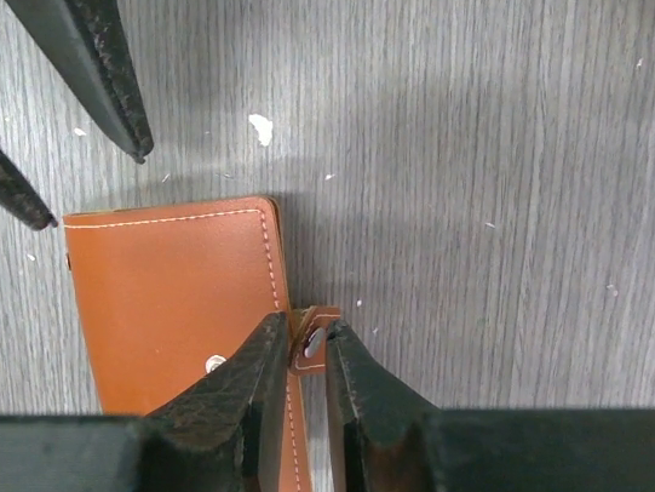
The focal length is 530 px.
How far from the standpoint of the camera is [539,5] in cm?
16.4

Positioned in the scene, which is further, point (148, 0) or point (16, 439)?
point (148, 0)

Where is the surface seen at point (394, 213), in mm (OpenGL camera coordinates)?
(22, 11, -178)

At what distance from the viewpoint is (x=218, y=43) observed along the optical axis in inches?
6.70

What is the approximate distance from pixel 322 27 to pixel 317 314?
0.092 meters

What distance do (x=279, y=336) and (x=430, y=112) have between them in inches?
3.49

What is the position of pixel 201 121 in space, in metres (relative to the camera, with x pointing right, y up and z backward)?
(-0.042, 0.041, -0.175)

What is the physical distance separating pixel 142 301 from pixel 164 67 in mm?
77

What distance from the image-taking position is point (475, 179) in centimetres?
17.5

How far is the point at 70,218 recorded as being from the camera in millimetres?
164

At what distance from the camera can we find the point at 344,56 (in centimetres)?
16.9

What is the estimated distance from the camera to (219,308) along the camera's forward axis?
16.2 centimetres

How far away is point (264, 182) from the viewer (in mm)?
178

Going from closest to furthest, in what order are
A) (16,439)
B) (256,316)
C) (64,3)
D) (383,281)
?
(16,439), (64,3), (256,316), (383,281)

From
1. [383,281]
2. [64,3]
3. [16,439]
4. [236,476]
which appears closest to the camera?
[16,439]

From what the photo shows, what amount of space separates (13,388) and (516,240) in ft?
0.640

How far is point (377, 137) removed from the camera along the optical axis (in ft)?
0.569

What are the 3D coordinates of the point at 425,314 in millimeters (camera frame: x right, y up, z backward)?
(34, -24, -184)

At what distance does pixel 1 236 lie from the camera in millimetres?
186

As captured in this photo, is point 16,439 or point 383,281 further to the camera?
point 383,281

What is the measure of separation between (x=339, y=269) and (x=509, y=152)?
0.222 ft

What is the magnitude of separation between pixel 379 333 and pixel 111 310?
3.58 inches

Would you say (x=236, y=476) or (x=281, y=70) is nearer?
(x=236, y=476)
